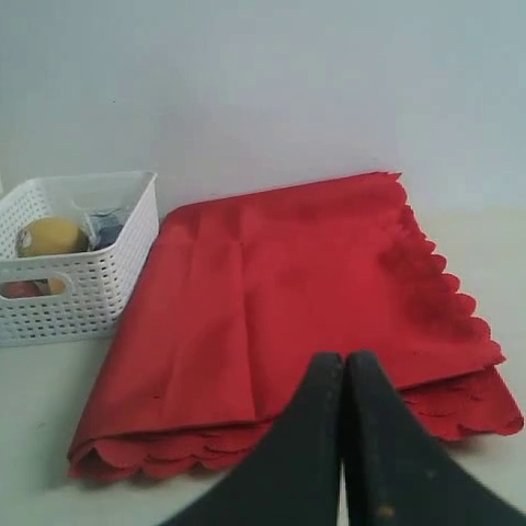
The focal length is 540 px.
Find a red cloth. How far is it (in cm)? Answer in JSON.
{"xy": [289, 297], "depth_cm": 52.0}
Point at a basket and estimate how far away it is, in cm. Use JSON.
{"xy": [70, 297], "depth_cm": 46.5}
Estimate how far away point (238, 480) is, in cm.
7.0
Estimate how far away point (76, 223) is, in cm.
63.9
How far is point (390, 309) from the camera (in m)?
0.491
